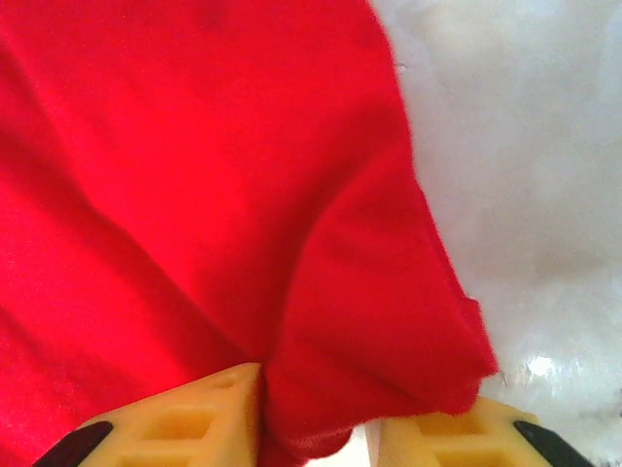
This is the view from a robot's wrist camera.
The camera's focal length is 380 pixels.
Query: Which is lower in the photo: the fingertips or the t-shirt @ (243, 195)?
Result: The fingertips are lower in the photo.
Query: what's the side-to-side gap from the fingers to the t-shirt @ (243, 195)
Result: The horizontal offset in the image from the tool tip to the t-shirt @ (243, 195) is 0.7 inches left.
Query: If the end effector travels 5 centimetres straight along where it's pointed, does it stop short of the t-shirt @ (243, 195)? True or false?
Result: False.
